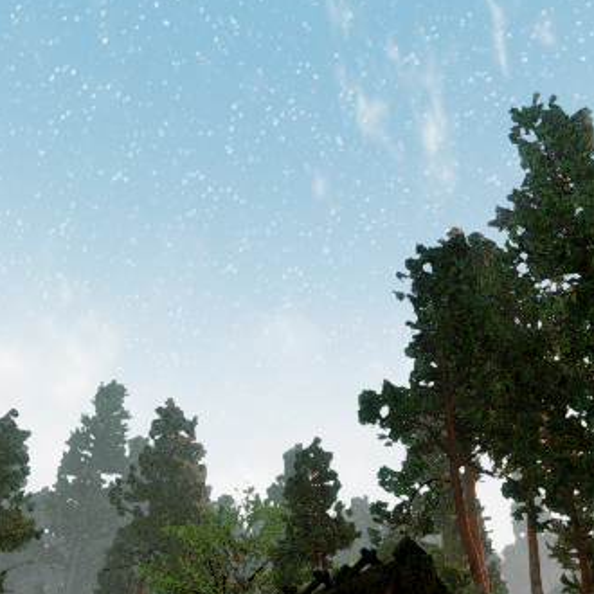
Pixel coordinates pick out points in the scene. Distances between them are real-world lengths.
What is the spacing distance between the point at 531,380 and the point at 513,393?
1.60 meters

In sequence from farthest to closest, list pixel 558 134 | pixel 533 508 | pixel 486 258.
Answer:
pixel 486 258
pixel 558 134
pixel 533 508

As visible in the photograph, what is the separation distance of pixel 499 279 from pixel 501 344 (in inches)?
754

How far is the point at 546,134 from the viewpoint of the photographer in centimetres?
6246

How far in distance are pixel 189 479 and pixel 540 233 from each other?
5611 centimetres

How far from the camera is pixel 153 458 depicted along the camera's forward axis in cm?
8059

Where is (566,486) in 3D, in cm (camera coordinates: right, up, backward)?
(1711, -1210, -3321)

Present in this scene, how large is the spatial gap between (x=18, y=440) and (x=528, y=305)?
63.6m

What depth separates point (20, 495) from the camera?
239ft

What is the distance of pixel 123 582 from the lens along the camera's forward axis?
3093 inches

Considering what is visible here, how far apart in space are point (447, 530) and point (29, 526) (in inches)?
1873

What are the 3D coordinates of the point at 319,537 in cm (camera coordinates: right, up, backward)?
(221, -2153, -4979)

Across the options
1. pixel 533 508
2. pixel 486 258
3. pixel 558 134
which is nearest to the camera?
pixel 533 508

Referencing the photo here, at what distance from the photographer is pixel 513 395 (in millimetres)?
35238

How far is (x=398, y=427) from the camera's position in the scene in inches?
1640

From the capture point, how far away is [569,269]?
119 feet

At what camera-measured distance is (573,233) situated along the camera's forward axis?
37.0m

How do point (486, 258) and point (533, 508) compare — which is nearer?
point (533, 508)

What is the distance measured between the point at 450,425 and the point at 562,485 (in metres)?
9.90

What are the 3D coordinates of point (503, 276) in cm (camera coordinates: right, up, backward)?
(1958, 183, -5203)

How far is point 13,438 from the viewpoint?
237 feet
